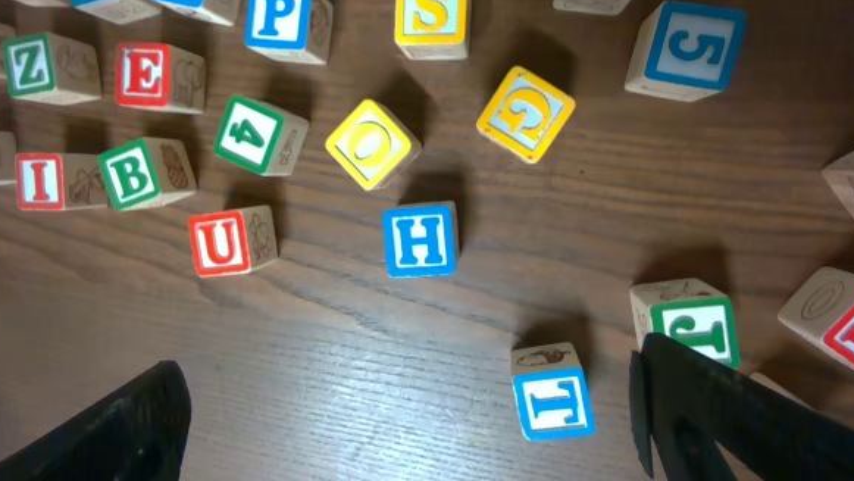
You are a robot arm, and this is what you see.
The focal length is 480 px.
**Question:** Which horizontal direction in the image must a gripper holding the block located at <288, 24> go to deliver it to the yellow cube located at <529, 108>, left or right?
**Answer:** right

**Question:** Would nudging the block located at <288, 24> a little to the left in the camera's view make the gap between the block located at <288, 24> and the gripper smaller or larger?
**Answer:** larger

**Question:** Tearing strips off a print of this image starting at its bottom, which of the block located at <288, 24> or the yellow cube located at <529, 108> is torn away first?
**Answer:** the yellow cube

